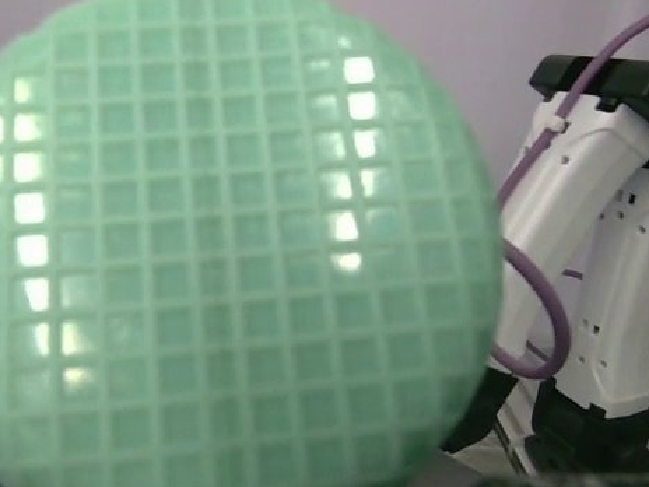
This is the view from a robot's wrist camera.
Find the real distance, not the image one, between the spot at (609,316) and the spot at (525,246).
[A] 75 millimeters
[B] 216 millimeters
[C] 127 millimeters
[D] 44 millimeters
[C]
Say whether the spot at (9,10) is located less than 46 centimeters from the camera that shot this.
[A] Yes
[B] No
[B]
